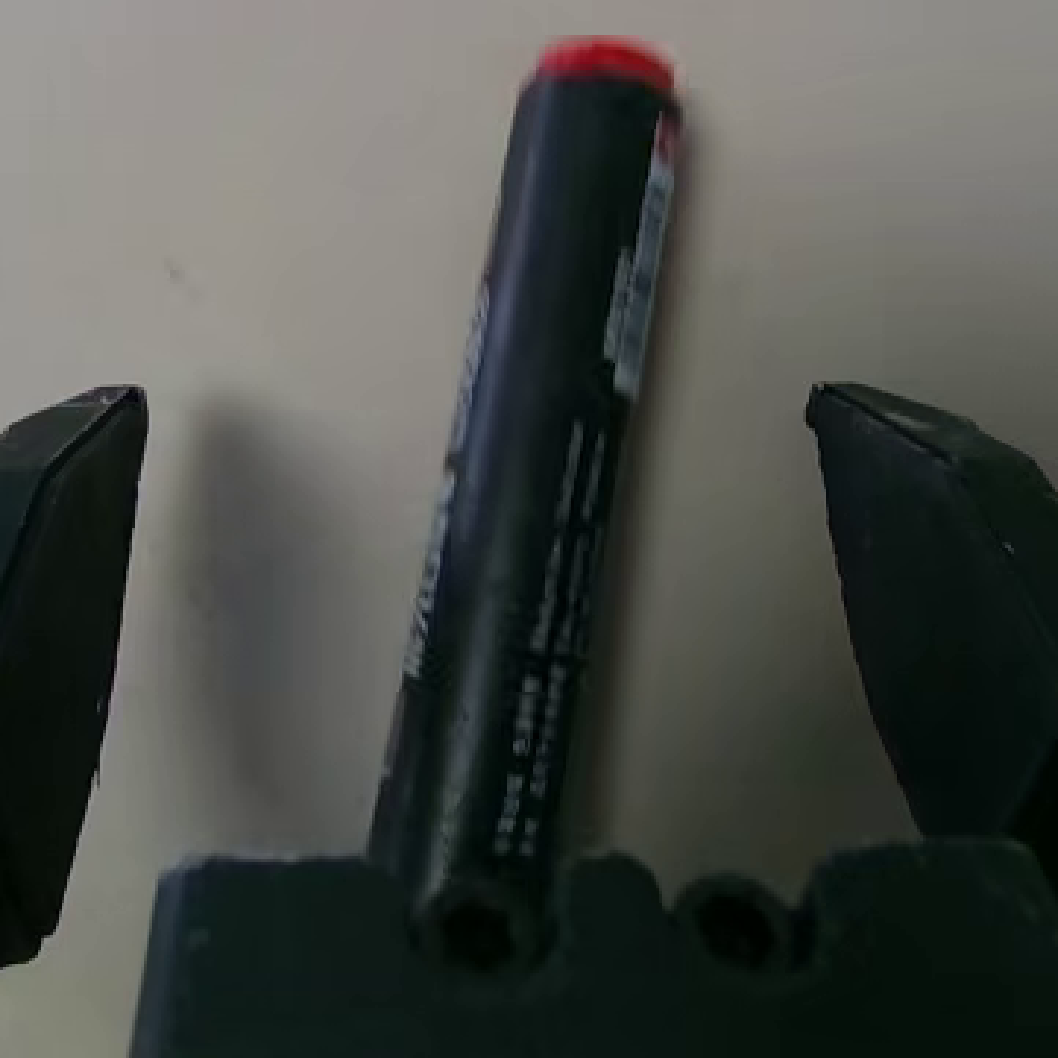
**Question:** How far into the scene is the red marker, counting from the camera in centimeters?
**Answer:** Roughly 11 cm.

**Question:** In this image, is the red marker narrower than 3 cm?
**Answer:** Yes.

